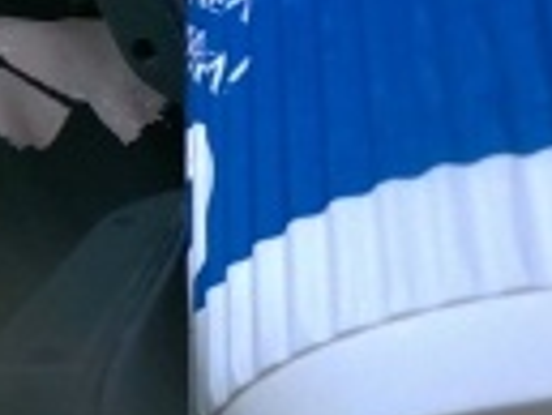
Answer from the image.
Question: Estimate the real-world distance between the spot at pixel (297, 335) and the spot at pixel (151, 177).
Answer: About 26.7 cm

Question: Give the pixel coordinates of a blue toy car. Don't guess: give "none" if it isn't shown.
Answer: none

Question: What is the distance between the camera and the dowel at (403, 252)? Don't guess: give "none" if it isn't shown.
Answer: none

